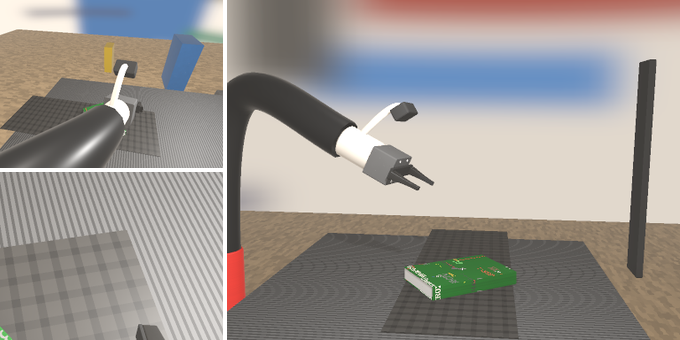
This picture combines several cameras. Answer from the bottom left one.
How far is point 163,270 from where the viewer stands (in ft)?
1.37

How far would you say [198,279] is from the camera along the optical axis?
0.42 metres

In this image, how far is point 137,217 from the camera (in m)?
0.45

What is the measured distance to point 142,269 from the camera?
412 mm
